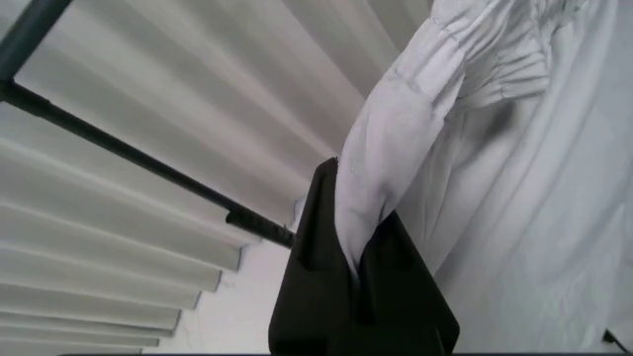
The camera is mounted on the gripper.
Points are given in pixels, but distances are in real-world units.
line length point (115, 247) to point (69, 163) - 16.8 inches
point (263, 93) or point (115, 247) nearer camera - point (263, 93)
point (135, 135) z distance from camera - 40.1 inches
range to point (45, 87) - 33.2 inches
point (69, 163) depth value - 39.4 inches
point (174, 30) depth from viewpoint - 35.5 inches
